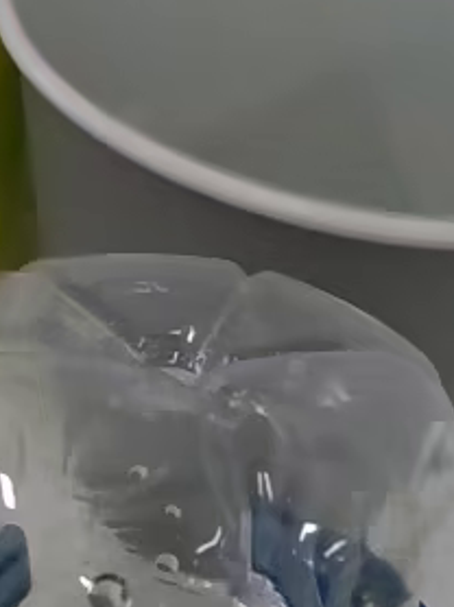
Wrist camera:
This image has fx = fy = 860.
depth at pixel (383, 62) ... 35.6 centimetres
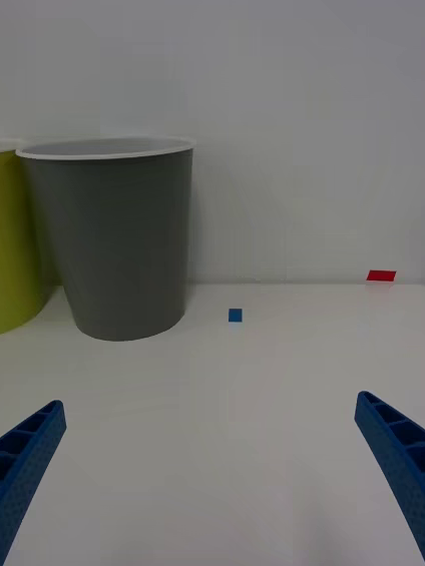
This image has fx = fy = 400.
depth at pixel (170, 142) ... 54.6 centimetres
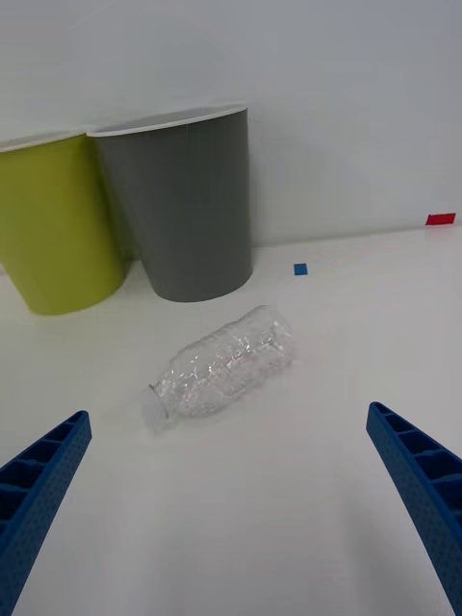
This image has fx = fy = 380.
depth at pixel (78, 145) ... 47.1 centimetres
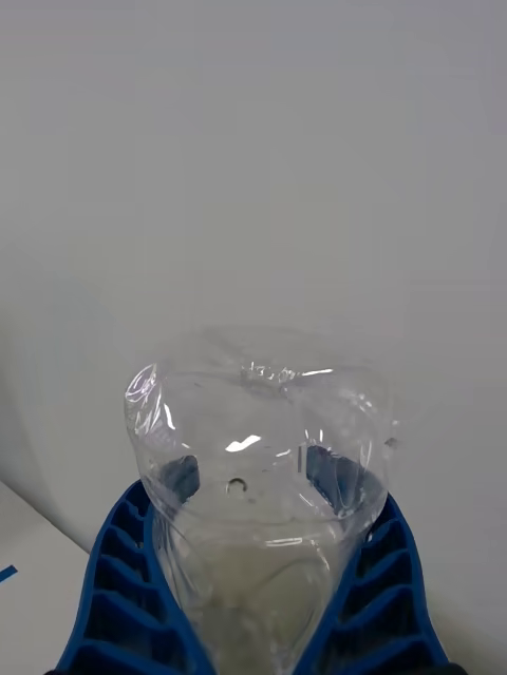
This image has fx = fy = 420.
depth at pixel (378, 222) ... 30.0 centimetres
